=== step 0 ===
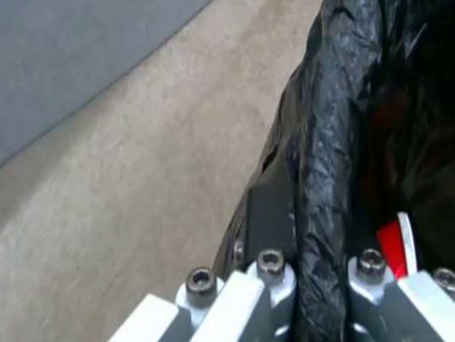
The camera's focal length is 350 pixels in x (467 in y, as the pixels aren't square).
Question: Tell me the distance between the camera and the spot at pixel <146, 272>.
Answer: 460 mm.

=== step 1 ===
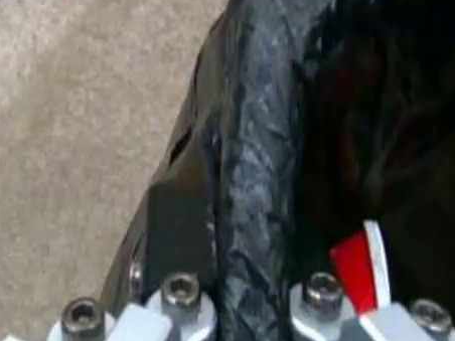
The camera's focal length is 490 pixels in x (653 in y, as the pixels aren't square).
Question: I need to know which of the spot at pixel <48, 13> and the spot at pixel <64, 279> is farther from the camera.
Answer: The spot at pixel <48, 13>.

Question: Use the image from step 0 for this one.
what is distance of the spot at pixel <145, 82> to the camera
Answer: 594 mm.

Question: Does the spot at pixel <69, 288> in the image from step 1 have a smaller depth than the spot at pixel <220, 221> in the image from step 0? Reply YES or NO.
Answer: YES.

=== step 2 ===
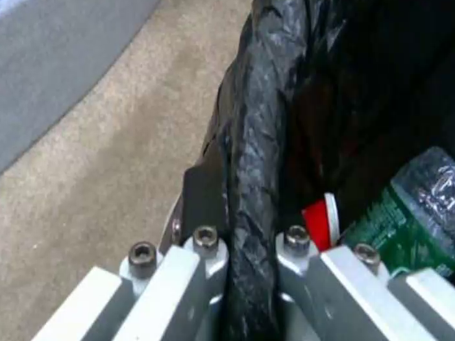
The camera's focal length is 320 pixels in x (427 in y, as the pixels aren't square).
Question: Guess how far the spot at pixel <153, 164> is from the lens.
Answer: 472 mm.

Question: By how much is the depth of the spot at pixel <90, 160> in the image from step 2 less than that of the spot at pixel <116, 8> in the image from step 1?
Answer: 85 mm.

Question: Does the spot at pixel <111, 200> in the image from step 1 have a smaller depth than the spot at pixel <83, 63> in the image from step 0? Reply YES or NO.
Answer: YES.

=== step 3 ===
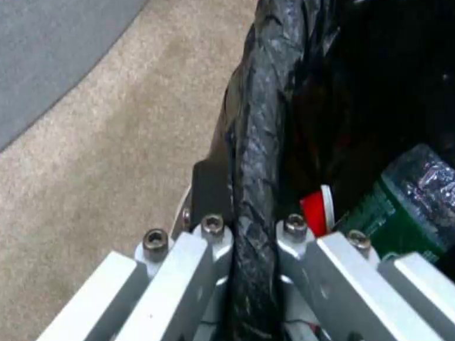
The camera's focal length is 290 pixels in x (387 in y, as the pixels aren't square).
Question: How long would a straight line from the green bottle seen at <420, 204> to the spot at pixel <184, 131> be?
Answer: 353 mm.

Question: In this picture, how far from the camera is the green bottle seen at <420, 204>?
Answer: 194 mm.

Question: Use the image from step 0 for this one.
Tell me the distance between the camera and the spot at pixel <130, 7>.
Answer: 536 mm.

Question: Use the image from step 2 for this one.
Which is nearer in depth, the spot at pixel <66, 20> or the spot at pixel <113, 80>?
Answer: The spot at pixel <66, 20>.

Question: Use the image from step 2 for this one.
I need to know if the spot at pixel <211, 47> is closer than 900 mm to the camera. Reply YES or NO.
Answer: YES.

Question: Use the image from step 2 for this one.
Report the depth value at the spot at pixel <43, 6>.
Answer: 354 mm.

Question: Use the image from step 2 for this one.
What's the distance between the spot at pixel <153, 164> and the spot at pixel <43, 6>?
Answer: 211 mm.

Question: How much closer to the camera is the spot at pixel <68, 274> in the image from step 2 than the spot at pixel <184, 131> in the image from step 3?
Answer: 91 mm.

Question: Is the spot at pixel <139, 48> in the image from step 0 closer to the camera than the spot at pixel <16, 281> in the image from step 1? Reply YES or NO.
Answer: NO.

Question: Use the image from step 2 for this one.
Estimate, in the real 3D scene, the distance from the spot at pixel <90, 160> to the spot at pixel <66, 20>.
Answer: 149 mm.

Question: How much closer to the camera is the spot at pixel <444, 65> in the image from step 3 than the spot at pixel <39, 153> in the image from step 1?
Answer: 263 mm.

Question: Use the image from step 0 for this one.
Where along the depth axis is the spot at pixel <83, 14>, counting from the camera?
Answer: 485 mm.

